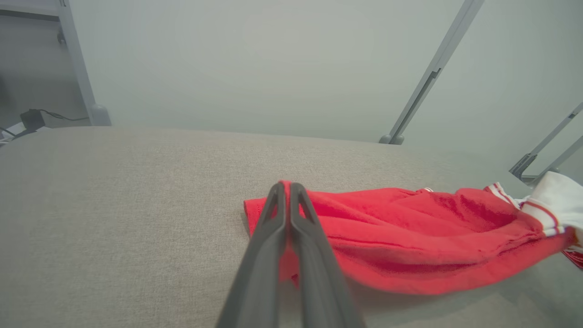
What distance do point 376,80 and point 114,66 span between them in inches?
28.34

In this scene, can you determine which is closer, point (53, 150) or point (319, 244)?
point (319, 244)

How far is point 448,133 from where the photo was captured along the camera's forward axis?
91.2 cm

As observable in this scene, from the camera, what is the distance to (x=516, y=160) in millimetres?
1150

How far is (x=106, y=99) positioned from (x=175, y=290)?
24.15 inches

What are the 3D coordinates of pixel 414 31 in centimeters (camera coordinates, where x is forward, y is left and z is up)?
(62.4, -35.1, 36.6)

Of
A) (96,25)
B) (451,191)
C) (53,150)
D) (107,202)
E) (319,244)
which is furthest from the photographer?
(96,25)

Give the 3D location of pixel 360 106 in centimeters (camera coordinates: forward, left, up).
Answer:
(75.3, -23.3, 17.9)

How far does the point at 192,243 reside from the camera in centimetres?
22.1

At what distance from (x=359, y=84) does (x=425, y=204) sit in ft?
1.63

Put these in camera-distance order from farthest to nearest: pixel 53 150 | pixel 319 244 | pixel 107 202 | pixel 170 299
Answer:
pixel 53 150 → pixel 107 202 → pixel 170 299 → pixel 319 244

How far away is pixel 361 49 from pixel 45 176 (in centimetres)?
70.1

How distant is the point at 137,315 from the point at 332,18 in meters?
0.66

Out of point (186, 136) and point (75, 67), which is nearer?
point (186, 136)

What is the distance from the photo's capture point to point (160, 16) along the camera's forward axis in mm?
486

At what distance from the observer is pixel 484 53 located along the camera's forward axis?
70.7cm

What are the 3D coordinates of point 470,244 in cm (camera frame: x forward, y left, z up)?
(20.9, -17.0, -8.0)

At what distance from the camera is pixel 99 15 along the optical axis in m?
0.46

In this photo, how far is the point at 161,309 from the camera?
17.5 centimetres

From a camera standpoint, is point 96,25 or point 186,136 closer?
point 186,136

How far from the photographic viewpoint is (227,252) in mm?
222

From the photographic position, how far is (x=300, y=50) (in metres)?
0.60

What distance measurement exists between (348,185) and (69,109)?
1233mm
